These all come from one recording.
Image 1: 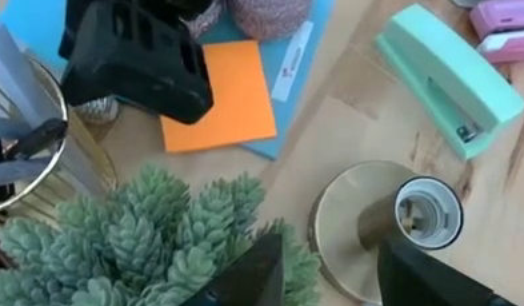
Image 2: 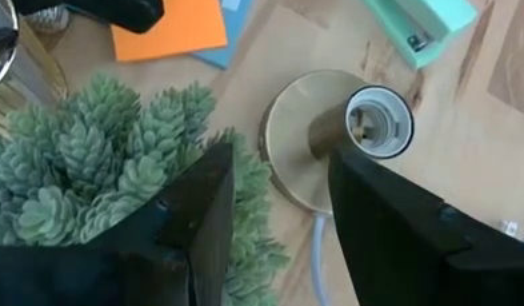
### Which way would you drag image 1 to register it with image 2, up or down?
up

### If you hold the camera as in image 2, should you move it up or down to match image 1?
up

